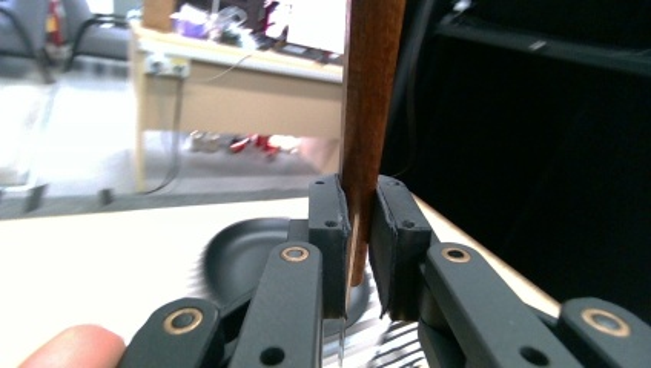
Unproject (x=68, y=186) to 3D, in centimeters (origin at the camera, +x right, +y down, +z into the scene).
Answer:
(-118.6, 0.9, 152.3)

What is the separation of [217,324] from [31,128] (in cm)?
250.3

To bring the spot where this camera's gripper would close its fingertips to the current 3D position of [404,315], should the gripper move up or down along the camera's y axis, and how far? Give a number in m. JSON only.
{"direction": "down", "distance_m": 0.025}

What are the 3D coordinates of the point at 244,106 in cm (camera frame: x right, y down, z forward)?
(-42.4, -40.9, 174.9)

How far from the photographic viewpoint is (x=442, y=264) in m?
0.069

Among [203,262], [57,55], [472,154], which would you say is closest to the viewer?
[203,262]

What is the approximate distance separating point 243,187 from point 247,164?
12.12 inches

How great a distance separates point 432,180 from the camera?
1352mm

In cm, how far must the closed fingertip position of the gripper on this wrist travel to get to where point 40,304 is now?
36.3

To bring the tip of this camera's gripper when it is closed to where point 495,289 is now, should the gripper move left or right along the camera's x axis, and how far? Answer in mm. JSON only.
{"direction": "right", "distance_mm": 22}

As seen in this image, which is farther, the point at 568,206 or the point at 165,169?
the point at 165,169

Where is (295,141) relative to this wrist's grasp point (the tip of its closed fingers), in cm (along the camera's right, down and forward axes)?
(-24.4, -33.8, 248.1)

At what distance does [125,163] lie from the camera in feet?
5.973

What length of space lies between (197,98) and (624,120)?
1.605m

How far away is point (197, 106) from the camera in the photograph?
164.0 centimetres

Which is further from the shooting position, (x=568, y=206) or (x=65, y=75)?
(x=65, y=75)

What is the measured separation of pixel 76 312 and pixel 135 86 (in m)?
1.410

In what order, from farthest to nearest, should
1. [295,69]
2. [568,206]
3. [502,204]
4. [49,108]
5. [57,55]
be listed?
[57,55] > [49,108] > [295,69] > [502,204] > [568,206]

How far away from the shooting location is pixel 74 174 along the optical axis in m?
1.613

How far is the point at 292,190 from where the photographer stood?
2028mm

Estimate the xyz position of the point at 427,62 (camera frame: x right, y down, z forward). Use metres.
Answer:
(0.362, -0.435, 1.181)

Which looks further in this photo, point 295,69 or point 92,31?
point 92,31

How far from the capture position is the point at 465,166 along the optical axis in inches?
47.88

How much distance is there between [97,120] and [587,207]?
8.628ft

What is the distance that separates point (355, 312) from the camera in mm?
379

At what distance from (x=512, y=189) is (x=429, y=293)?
1.157 metres

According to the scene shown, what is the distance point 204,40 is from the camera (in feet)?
5.266
